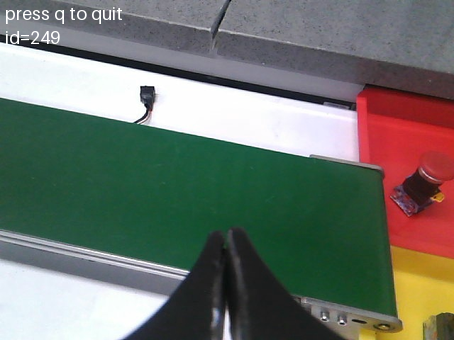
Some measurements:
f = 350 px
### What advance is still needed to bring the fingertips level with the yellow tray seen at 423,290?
19.1cm.

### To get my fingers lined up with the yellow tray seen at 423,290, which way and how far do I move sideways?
Right: 19.5cm.

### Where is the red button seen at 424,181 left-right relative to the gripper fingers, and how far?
Right: 20.8cm.

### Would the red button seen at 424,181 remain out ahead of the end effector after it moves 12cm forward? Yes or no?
Yes.

